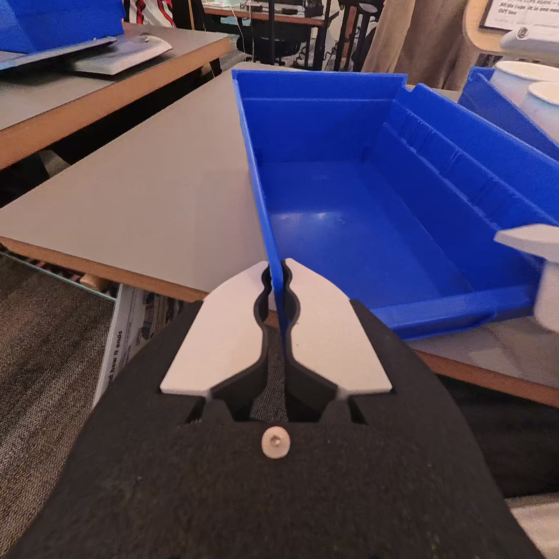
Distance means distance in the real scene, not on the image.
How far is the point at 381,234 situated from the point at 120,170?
0.343 m

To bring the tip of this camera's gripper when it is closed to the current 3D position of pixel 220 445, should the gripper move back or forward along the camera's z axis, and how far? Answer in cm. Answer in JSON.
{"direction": "back", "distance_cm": 9.5}

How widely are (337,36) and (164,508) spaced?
3.283m

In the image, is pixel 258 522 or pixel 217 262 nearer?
pixel 258 522

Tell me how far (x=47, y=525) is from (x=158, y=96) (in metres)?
0.650

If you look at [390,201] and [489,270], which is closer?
[489,270]

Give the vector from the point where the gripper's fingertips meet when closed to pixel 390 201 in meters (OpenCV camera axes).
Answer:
(0.140, -0.088, 0.150)

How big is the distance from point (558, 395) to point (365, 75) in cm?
35.2

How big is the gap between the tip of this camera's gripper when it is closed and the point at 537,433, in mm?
335

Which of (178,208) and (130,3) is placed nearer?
(178,208)

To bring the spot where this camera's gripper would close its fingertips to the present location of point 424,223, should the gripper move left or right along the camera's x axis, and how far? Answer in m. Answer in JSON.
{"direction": "right", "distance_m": 0.165}

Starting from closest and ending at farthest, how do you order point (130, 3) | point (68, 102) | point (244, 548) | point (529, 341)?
point (244, 548) → point (529, 341) → point (68, 102) → point (130, 3)

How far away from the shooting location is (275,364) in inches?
34.93

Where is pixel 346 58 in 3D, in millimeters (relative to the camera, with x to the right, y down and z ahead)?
(684, -2274, 2412)

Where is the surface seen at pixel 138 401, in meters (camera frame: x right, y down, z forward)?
(-0.036, 0.031, 0.060)

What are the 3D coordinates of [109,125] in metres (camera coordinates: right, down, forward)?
(-0.298, -0.270, 0.411)

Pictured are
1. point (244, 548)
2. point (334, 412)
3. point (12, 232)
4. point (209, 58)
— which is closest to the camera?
point (244, 548)

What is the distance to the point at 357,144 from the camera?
329mm

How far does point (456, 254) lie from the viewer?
0.232 meters

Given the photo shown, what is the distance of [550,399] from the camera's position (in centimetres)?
18.1

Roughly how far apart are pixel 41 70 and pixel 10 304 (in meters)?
1.056

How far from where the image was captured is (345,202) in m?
0.289

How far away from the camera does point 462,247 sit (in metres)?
0.226

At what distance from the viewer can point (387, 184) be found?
0.313m

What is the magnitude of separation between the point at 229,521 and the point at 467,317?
0.166 meters

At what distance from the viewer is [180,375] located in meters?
0.066

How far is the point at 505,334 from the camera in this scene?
0.196 metres
